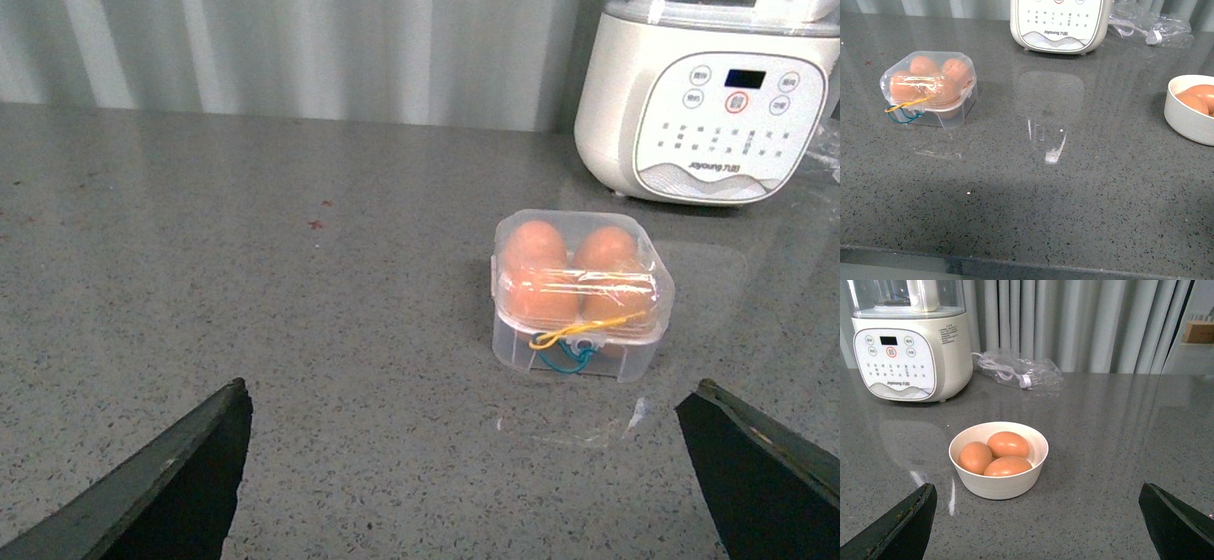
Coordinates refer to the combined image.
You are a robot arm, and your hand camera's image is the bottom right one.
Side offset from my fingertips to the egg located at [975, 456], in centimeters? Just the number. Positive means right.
-5.2
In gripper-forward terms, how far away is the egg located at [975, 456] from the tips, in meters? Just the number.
0.166
